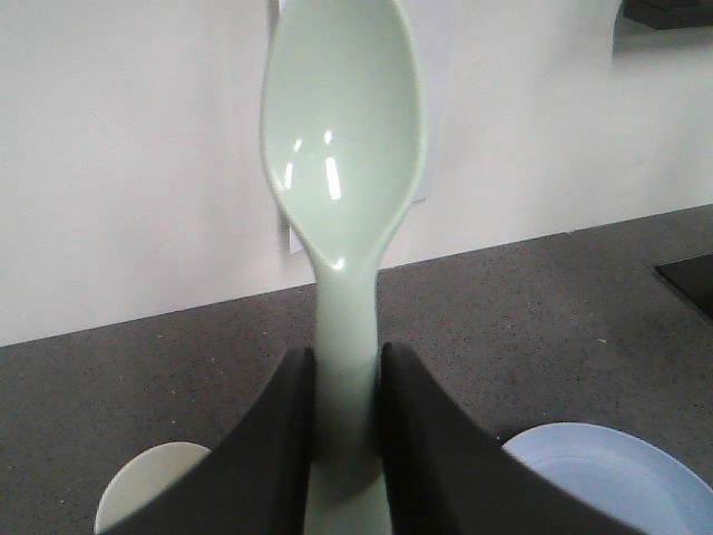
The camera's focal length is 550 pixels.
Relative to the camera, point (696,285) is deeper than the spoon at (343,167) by 58.3 centimeters.
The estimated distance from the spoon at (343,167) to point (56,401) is 55.3 centimeters.
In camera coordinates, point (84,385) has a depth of 57.5 centimeters.
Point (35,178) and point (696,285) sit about 76.3 centimeters from each other.
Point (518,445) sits 50.1 centimeters from the camera.
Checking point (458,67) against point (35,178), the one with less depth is point (35,178).
